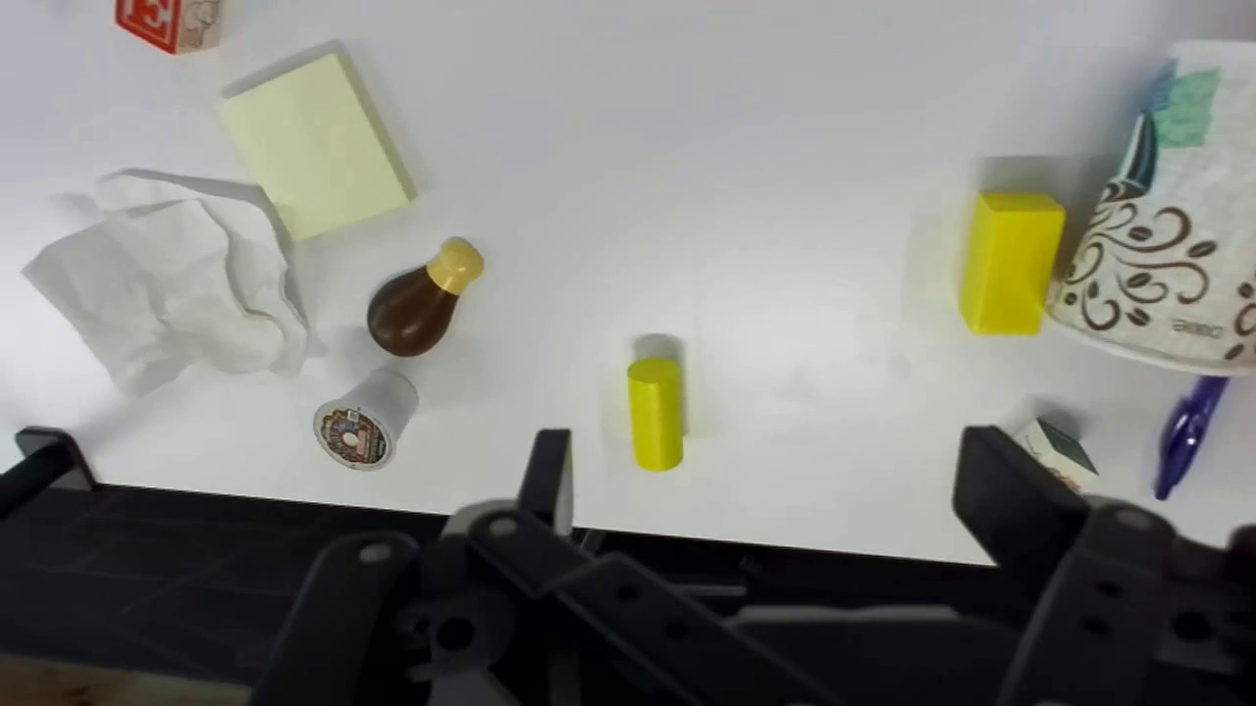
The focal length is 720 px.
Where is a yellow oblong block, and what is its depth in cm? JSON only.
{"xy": [1008, 271], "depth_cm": 32.4}
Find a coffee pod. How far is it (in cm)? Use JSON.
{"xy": [379, 416], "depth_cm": 40.1}
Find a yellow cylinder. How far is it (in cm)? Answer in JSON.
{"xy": [654, 416], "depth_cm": 39.0}
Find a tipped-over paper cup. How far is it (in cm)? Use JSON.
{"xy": [1168, 217], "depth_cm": 26.7}
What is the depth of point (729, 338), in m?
0.399
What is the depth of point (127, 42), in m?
0.363
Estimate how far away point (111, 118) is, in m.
0.386
